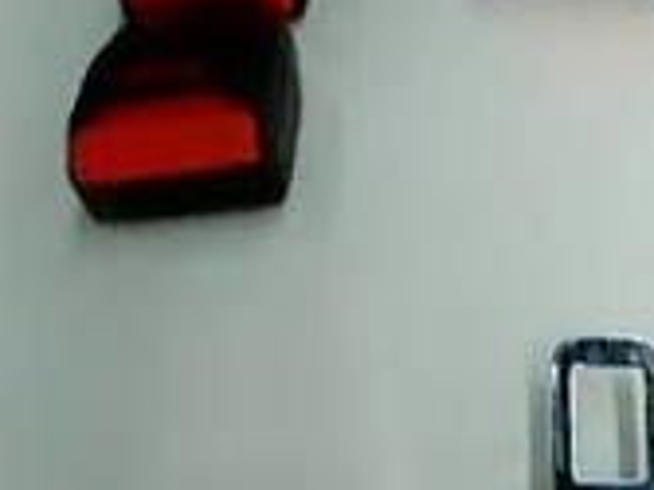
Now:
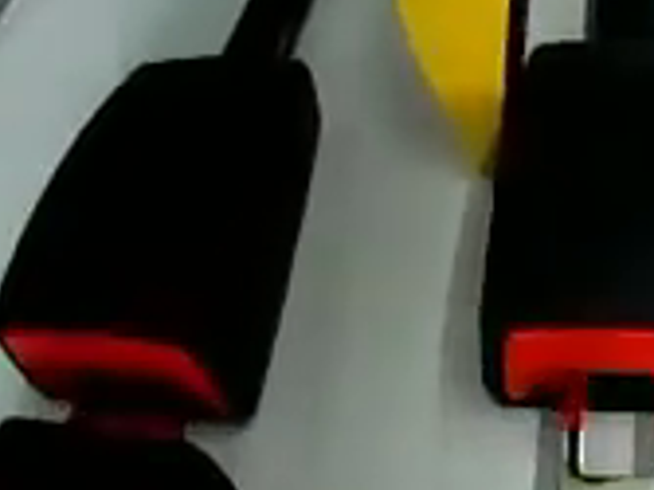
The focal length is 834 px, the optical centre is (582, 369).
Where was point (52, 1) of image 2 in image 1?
out of view
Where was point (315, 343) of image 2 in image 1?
out of view
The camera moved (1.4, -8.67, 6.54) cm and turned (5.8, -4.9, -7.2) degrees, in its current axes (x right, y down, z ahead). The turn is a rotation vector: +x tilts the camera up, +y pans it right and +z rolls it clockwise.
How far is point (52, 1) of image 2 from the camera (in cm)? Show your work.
Match in image 1: out of view, so can't triangulate
Estimated depth ≈ 19.6 cm
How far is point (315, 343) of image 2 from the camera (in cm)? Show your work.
Match in image 1: out of view, so can't triangulate
Estimated depth ≈ 15.6 cm
